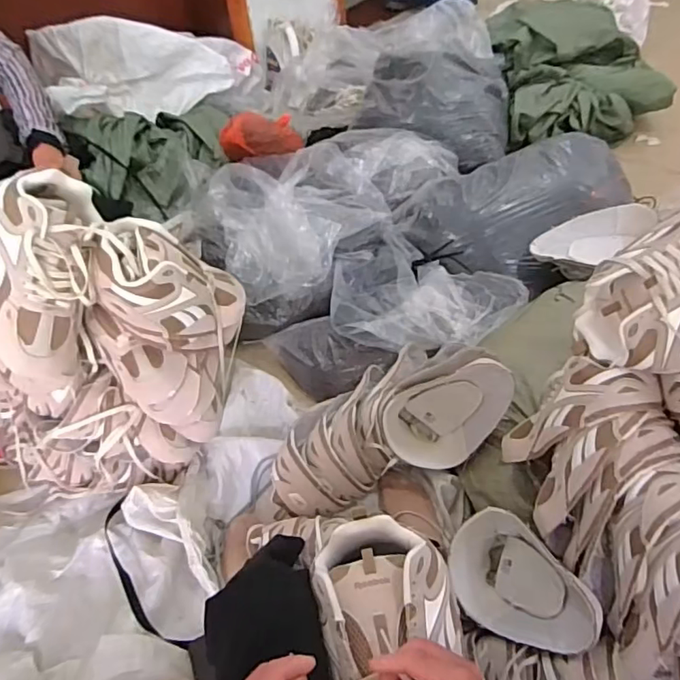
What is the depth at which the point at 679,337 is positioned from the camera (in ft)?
1.98

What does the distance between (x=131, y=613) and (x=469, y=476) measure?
58.6 centimetres

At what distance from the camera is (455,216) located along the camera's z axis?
1.26 metres

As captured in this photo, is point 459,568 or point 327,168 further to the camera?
point 327,168

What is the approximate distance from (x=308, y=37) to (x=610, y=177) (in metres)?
1.33

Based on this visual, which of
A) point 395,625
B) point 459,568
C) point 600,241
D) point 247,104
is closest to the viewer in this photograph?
point 395,625

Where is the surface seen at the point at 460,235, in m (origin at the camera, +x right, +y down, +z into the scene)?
(0.280, -0.236, 1.248)

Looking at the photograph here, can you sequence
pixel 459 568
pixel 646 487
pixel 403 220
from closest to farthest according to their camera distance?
pixel 646 487 < pixel 459 568 < pixel 403 220

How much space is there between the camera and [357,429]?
3.004 ft

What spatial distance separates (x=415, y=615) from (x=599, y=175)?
1199 millimetres

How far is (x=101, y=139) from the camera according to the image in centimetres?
151.2

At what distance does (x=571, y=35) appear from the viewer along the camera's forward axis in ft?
5.53

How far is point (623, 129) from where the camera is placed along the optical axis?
1689 millimetres

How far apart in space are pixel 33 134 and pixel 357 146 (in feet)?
2.36

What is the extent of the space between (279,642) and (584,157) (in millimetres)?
1311

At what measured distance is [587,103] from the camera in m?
1.64

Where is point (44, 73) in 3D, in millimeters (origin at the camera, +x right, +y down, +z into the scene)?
(-919, -820, 1771)

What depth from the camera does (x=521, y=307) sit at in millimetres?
1038

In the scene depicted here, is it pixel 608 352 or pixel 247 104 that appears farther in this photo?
pixel 247 104

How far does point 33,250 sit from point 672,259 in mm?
740

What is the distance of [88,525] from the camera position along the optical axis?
981 mm

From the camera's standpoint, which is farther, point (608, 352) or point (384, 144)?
point (384, 144)

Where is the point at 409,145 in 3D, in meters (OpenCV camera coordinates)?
(0.176, -0.479, 1.377)
